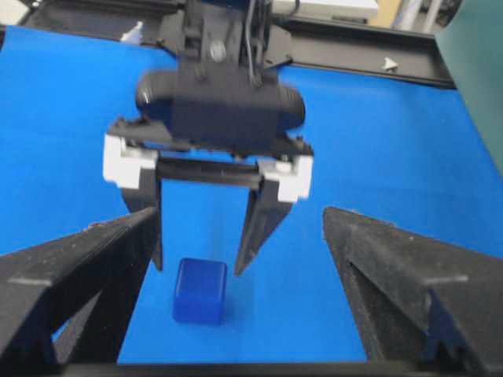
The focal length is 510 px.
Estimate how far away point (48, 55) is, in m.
0.694
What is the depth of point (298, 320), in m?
0.439
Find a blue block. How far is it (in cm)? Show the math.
Pixel: (200, 290)
Opposite edges: (197, 323), (203, 260)
Span in pixels = sqrt((203 - 197)^2 + (323 - 260)^2) = 63 px
Real span ≈ 5.2 cm
Distance = focal length * real span / span in pixels = 510 * 5.2 / 63 = 42.1 cm
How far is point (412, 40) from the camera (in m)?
0.885
